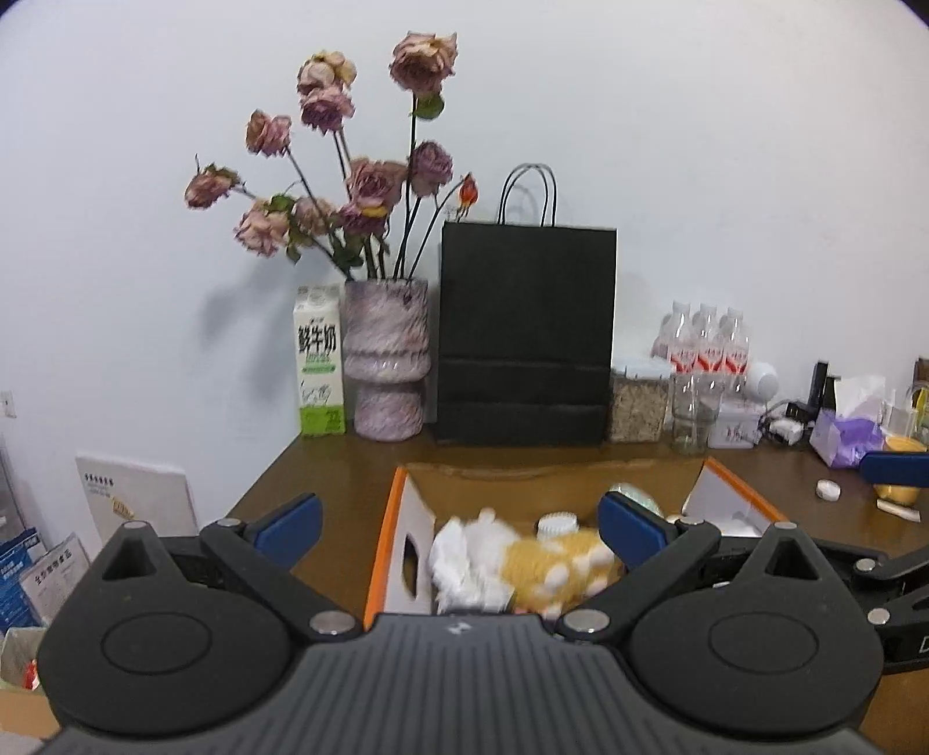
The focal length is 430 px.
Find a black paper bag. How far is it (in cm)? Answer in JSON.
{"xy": [525, 337], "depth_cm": 61.5}
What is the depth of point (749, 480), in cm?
50.4
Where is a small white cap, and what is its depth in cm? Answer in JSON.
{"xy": [827, 489], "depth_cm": 43.3}
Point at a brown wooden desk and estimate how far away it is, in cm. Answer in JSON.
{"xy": [348, 464], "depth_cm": 57.2}
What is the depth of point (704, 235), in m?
0.67
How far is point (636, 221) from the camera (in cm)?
66.6
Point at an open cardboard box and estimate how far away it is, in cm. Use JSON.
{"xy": [400, 522], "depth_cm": 33.2}
